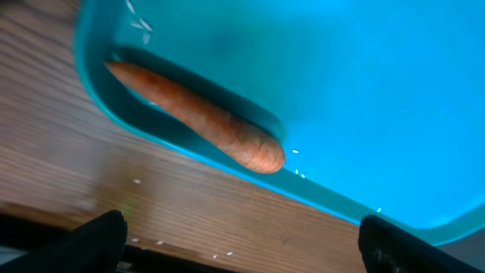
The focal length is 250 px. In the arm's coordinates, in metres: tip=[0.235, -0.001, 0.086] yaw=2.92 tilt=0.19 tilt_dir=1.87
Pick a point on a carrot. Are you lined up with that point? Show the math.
Carrot: pixel (236, 136)
Spot straight below the gripper: (231, 117)
Gap right in the picture ≈ 0.003 m
Gap up in the picture ≈ -0.011 m
Picture right, in the arm's axes = (cos(yaw), sin(yaw)) = (cos(2.92), sin(2.92)) = (-0.976, 0.220)
Picture up, in the arm's axes = (-sin(yaw), cos(yaw)) = (-0.220, -0.976)
Move = gap right × picture right + gap up × picture up = 0.003 × (-0.976, 0.220) + (-0.011) × (-0.220, -0.976) = (-0.001, 0.011) m
Goal = tip + move = (0.235, -0.001) + (-0.001, 0.011) = (0.234, 0.010) m
Length of the move = √((-0.001)² + 0.011²) = 0.011 m
Lined up (within 0.02 m)? 0.011 < 0.02, so yes
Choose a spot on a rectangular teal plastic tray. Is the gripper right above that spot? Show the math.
Rectangular teal plastic tray: pixel (351, 74)
Spot straight below the gripper: (231, 117)
Gap right in the picture ≈ 0.081 m
Gap up in the picture ≈ 0.021 m
Picture right, in the arm's axes = (cos(yaw), sin(yaw)) = (cos(2.92), sin(2.92)) = (-0.976, 0.220)
Picture up, in the arm's axes = (-sin(yaw), cos(yaw)) = (-0.220, -0.976)
Move = gap right × picture right + gap up × picture up = 0.081 × (-0.976, 0.220) + 0.021 × (-0.220, -0.976) = (-0.084, -0.003) m
Goal = tip + move = (0.235, -0.001) + (-0.084, -0.003) = (0.151, -0.004) m
Length of the move = √((-0.084)² + (-0.003)²) = 0.084 m
Lined up (within 0.02 m)? 0.084 ≥ 0.02, so no
